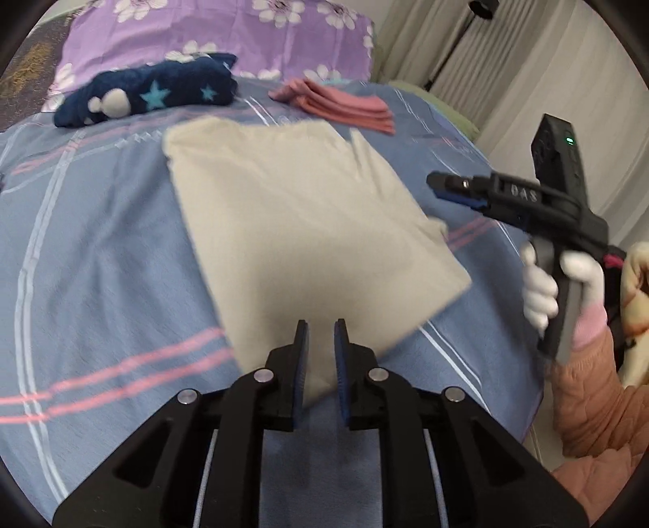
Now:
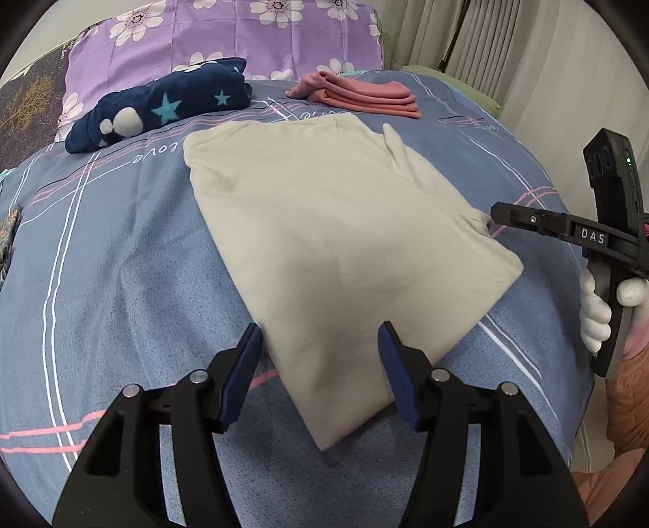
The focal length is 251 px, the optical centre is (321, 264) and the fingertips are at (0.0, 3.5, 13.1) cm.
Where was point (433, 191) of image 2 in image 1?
[392, 202]
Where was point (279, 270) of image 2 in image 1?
[241, 263]
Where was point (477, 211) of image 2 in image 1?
[432, 223]
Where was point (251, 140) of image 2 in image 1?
[227, 138]
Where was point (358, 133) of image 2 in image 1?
[329, 142]
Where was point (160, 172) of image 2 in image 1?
[140, 158]
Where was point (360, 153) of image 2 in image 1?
[327, 162]
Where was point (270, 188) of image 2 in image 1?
[240, 188]
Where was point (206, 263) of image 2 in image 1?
[177, 250]
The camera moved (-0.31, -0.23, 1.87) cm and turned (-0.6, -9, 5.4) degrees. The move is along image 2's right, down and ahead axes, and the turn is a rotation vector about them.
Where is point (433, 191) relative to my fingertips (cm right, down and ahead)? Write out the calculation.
Match in image 1: (392, 202)
Lens distortion: too large to triangulate
Depth by eye: about 21.5 cm
Right of the camera: about 10.6 cm
Down from the camera: about -6.9 cm
From the fingertips = (right, down, depth) - fingertips = (10.6, -6.9, 21.5) - (0.0, 3.5, 13.1) = (10.6, -10.4, 8.4) cm
Would closing now pinch that exact spot? no
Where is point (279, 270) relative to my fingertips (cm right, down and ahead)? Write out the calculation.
Match in image 1: (241, 263)
Lens distortion: small
Without the rotation = (241, 263) rotated by (0.6, 9, -5.4) degrees = (283, 266)
Shift in x = 283 - 279 = 4 px, too small to triangulate
Depth by eye: about 14.0 cm
Right of the camera = (x - centre x) * depth / focal length = (279 - 321) * 14.0 / 251 = -2.3 cm
Down from the camera = (y - centre y) * depth / focal length = (270 - 264) * 14.0 / 251 = 0.3 cm
From the fingertips = (right, down, depth) - fingertips = (-2.3, 0.3, 14.0) - (0.0, 3.5, 13.1) = (-2.3, -3.2, 0.9) cm
Would closing now pinch that exact spot? no
